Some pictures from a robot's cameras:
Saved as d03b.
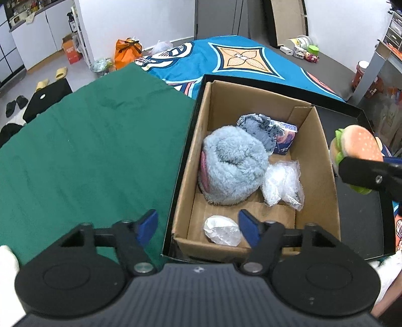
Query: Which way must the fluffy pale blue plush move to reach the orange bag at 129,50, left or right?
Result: left
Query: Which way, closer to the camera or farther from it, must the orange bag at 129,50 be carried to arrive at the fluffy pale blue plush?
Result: closer
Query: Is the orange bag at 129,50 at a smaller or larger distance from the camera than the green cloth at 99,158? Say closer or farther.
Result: farther
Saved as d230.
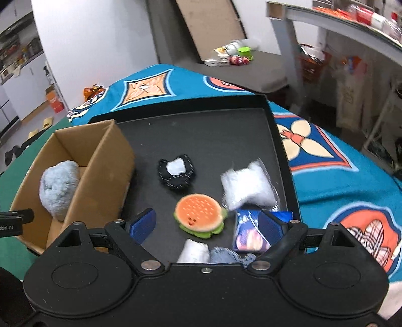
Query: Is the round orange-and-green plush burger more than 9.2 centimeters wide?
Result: No.
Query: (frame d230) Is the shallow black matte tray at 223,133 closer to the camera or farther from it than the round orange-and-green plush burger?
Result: farther
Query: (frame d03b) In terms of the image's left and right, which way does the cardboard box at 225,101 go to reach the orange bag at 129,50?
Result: left
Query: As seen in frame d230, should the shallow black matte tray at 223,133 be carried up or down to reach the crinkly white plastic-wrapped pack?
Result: down
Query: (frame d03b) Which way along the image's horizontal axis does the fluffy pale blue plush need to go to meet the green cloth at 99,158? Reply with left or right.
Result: left
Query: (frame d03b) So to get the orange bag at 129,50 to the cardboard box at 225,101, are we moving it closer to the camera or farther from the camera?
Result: closer
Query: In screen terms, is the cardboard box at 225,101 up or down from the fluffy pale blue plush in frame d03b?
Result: up
